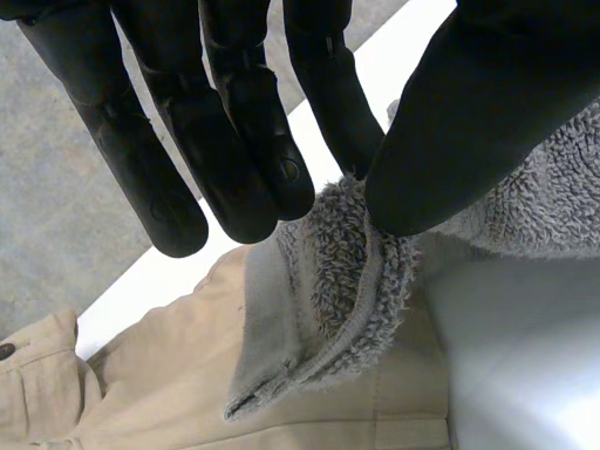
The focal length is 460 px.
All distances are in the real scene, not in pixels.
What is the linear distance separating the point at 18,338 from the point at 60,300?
286 mm

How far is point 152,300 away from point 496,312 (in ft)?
1.298

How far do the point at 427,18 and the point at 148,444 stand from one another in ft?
2.001

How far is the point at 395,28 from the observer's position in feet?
2.241

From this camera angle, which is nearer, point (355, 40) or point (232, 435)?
point (232, 435)

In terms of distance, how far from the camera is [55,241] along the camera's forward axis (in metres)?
0.625

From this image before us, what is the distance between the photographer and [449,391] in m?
0.215

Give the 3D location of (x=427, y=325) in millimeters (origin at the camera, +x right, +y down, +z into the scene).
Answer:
(67, 53, 241)

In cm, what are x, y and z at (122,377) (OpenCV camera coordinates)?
(-16.0, 13.8, 40.5)

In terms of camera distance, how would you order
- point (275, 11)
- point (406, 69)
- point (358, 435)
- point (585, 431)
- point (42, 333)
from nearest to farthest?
point (585, 431) → point (358, 435) → point (42, 333) → point (406, 69) → point (275, 11)

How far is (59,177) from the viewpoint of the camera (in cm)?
60.8

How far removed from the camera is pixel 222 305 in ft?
1.223

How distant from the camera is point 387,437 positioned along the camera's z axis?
0.655 ft

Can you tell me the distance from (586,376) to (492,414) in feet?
0.134

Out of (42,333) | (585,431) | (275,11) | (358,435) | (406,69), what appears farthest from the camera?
(275,11)

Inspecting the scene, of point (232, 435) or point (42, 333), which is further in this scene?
point (42, 333)

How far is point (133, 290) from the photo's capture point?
592 millimetres

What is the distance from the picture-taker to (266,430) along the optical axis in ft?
0.684

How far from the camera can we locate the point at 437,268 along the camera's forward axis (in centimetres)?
27.7

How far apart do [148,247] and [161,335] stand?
0.299m

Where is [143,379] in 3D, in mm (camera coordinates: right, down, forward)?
(-133, 132, 385)

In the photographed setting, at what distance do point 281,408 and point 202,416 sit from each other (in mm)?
38

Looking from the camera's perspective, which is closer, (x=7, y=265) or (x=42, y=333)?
(x=42, y=333)
